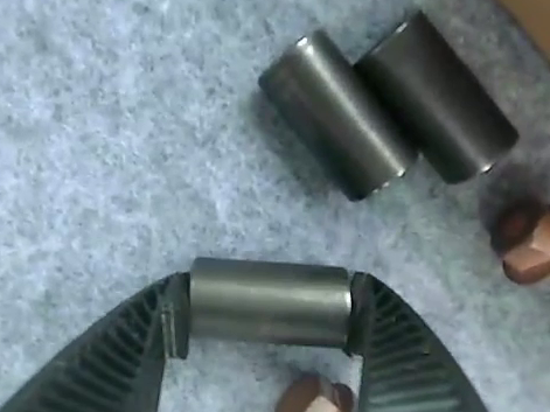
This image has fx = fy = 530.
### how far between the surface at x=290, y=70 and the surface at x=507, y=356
3.4 inches

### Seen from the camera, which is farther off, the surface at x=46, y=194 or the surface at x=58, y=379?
the surface at x=46, y=194

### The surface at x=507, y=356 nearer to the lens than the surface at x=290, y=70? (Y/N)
N

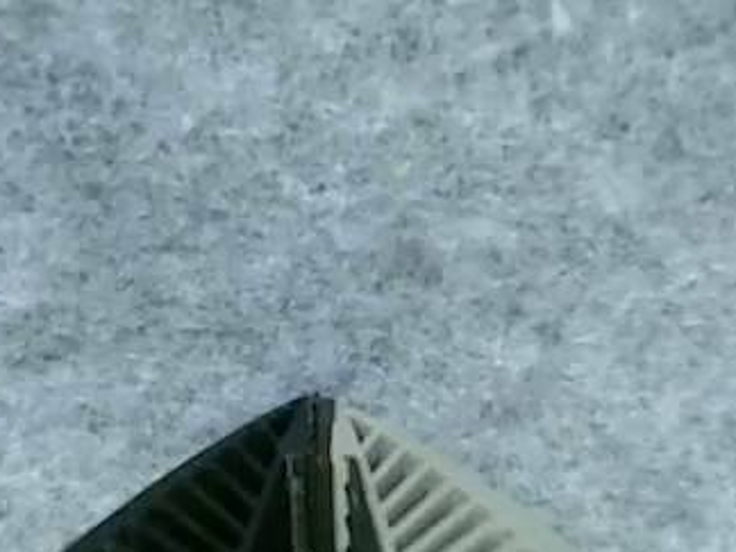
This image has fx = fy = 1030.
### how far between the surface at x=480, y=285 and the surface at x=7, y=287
2.3 inches

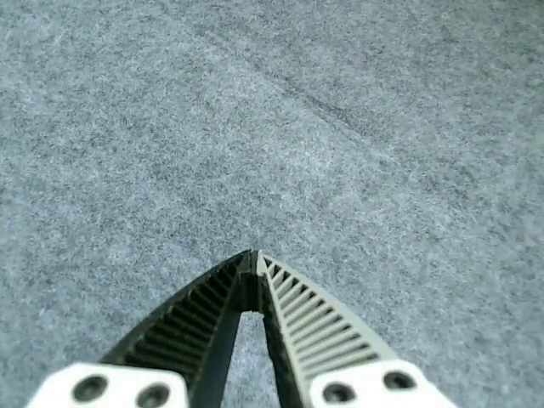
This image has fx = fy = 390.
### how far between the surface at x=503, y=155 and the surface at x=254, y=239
5.1 inches

